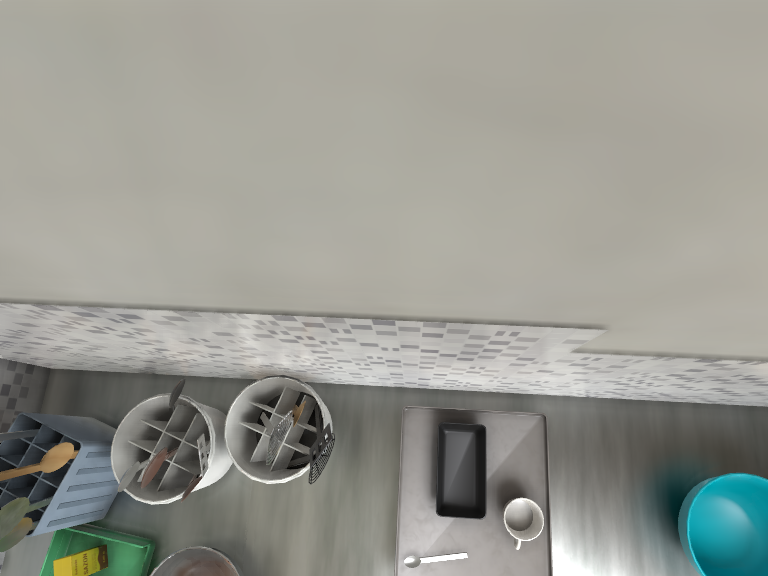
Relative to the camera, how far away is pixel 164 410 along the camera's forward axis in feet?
4.023

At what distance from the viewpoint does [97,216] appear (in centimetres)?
35.1

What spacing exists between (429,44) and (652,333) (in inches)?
20.60

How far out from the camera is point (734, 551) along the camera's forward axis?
114.9 cm

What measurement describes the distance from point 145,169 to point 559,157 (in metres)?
0.222

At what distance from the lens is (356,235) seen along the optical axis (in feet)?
1.169

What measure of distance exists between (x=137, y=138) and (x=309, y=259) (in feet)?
0.584

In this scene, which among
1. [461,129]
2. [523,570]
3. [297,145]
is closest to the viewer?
[461,129]

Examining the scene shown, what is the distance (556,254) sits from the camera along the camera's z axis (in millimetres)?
369

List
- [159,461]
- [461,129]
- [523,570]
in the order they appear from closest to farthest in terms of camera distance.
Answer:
1. [461,129]
2. [159,461]
3. [523,570]

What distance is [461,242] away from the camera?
14.07 inches

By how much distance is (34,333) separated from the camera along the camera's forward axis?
0.823 m

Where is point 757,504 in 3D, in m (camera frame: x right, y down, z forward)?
(0.851, 0.493, 1.148)

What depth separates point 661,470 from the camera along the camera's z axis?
1.210 meters

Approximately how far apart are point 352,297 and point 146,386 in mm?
1049

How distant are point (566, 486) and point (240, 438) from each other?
78.5 cm

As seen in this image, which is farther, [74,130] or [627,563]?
[627,563]

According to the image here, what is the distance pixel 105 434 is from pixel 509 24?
1325 mm

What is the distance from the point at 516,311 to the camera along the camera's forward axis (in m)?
0.529

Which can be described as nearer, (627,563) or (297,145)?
(297,145)

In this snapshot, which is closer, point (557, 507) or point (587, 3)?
point (587, 3)

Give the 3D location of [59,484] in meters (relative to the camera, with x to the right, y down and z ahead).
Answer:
(-0.682, 0.413, 1.059)

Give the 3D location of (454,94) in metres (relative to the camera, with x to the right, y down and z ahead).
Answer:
(0.029, -0.079, 0.207)
